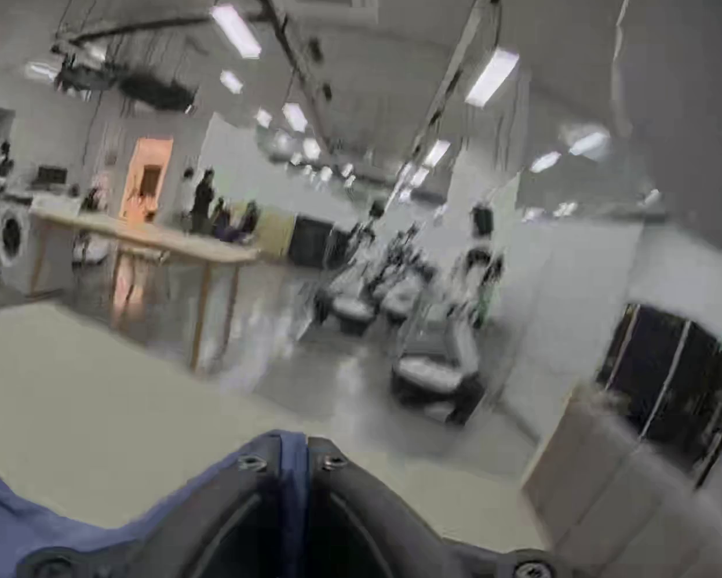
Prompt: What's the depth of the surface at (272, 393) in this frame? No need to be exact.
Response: 197 centimetres.

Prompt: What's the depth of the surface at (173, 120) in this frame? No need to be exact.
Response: 593 centimetres.

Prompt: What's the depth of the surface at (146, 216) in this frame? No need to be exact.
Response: 627 centimetres.

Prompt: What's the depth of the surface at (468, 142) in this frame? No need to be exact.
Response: 548 centimetres.

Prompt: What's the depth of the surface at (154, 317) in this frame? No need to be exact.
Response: 244 centimetres.

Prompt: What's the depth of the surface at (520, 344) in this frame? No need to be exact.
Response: 294 centimetres.

